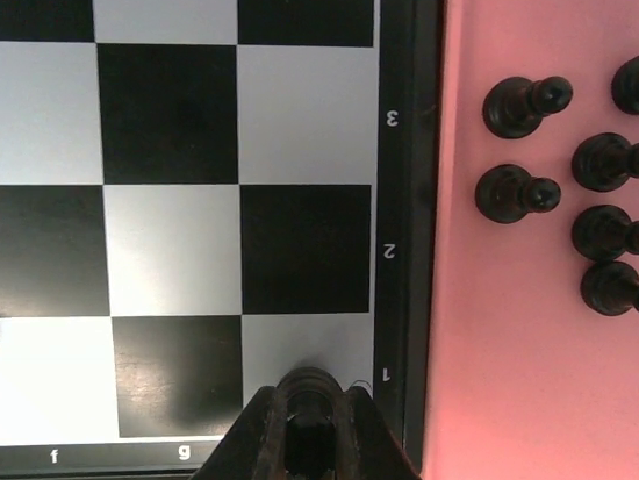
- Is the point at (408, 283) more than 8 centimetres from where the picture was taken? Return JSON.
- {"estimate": true}
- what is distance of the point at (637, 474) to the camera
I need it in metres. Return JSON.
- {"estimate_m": 0.139}
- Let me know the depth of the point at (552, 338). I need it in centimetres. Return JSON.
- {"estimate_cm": 13.2}
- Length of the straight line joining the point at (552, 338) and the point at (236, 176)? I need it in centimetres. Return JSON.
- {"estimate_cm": 10.0}
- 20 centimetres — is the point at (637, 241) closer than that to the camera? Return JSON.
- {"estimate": true}
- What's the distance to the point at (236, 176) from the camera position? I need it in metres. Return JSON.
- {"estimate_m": 0.107}
